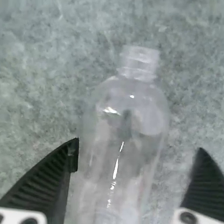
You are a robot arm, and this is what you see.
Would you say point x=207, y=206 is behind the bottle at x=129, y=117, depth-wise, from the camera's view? No.
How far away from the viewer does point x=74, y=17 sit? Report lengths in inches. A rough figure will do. Its depth is about 4 in.
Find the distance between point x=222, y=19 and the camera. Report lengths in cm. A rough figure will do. It's 12 cm away.
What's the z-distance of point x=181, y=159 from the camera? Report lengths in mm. The depth is 144 mm.
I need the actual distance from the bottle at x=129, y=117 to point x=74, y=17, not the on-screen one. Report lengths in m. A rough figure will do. It comes to 0.07 m.
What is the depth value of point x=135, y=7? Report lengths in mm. Close to 114 mm.
